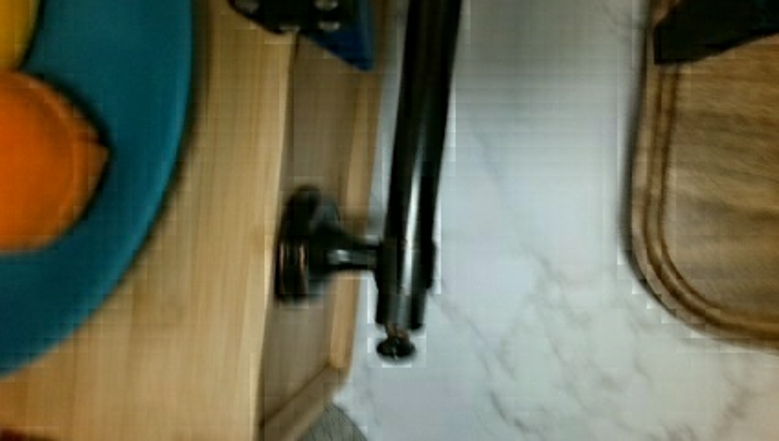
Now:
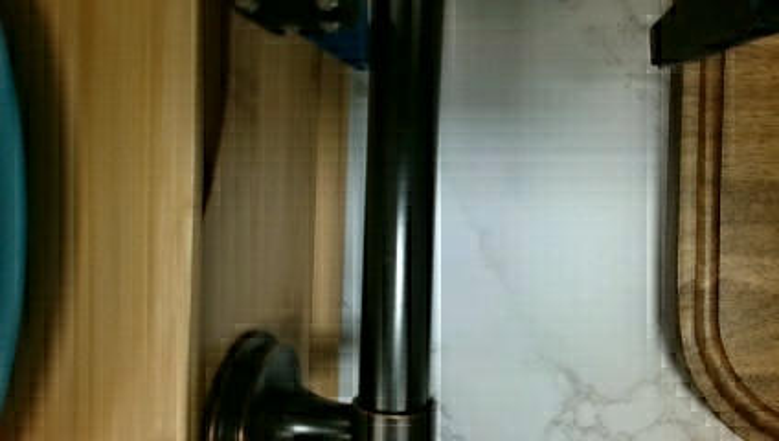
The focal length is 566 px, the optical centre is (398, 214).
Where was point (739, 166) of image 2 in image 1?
[690, 99]
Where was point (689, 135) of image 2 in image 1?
[652, 74]
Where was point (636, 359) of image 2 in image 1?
[598, 251]
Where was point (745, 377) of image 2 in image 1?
[678, 265]
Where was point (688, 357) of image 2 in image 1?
[634, 244]
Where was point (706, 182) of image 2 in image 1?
[662, 111]
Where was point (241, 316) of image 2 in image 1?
[304, 173]
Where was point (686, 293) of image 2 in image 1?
[637, 194]
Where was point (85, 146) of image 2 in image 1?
[218, 28]
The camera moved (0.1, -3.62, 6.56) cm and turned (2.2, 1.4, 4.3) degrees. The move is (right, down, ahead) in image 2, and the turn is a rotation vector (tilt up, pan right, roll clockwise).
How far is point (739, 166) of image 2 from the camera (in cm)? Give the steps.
Match in image 1: (690, 99)
Lens distortion: small
Without the rotation = (690, 99) rotated by (-2.2, -1.4, -4.3) degrees = (662, 102)
Shift in x = 662 - 739 = -77 px
Pixels from centre = 662 - 398 = 264 px
Depth = (focal length * move right - pixels from centre * move ahead) / shift = (566 * 0.1 - 264 * 6.56) / (-77) = (56.6 - 1731.84) / (-77) = -1675.24 / (-77) = 21.8 cm
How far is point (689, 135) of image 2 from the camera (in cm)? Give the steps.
Match in image 1: (652, 74)
Lens distortion: small
Without the rotation = (652, 74) rotated by (-2.2, -1.4, -4.3) degrees = (623, 80)
Shift in x = 623 - 689 = -66 px
Pixels from centre = 623 - 398 = 225 px
Depth = (focal length * move right - pixels from centre * move ahead) / shift = (566 * 0.1 - 225 * 6.56) / (-66) = (56.6 - 1476) / (-66) = -1419.4 / (-66) = 21.5 cm
